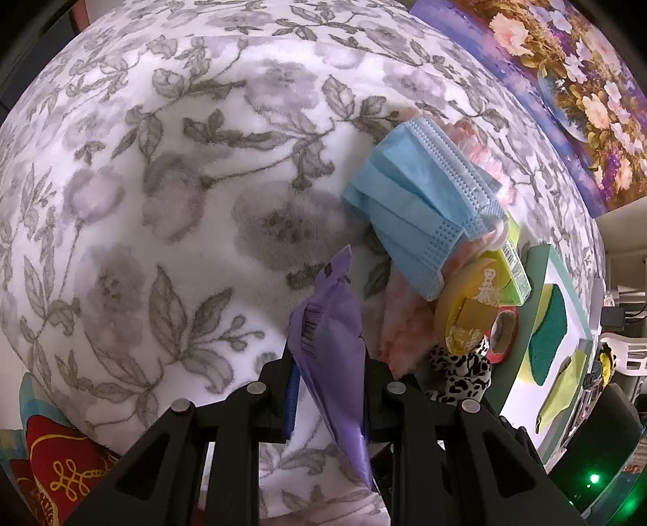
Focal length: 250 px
Tell me the distance from the camera to the surface at 271,340. Answer in a sentence.
Relative to the camera, the surface at 271,340 sits at a depth of 5.4 in.
Let me know the depth of the surface at 153,234. Answer in a sentence.
The camera is separated from the surface at 153,234 by 4.9 in.
In this photo, does the surface at 432,374 lie less than 4 in from the point the shot was taken from? Return a boolean.
false
